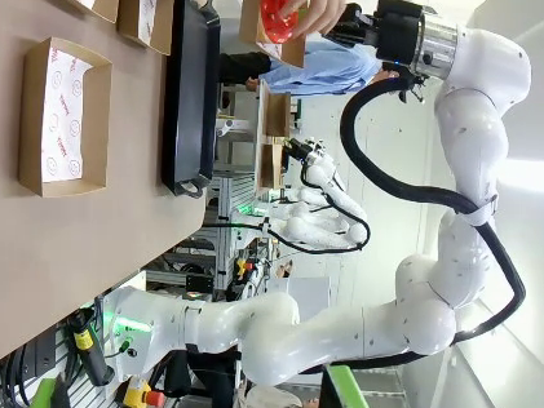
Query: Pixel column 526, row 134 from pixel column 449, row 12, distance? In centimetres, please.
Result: 165.0 cm
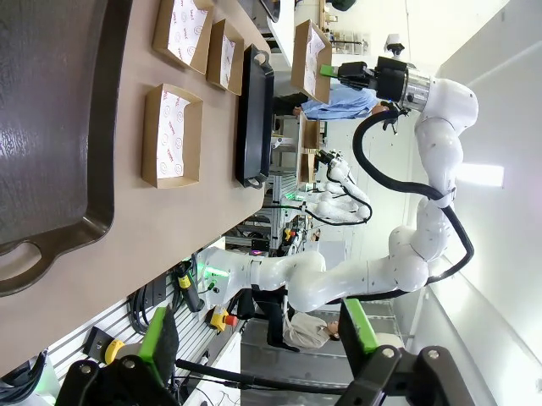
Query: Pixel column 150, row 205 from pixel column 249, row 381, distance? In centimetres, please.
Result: 45.6 cm
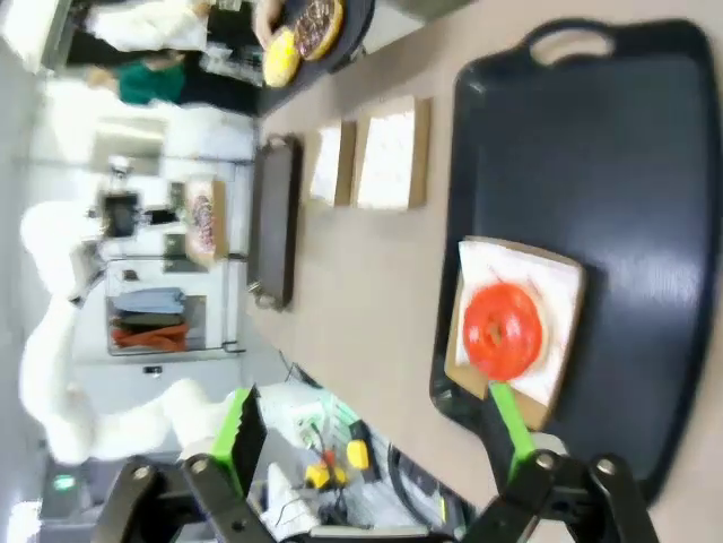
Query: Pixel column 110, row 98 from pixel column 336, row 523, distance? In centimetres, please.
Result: 438.7 cm
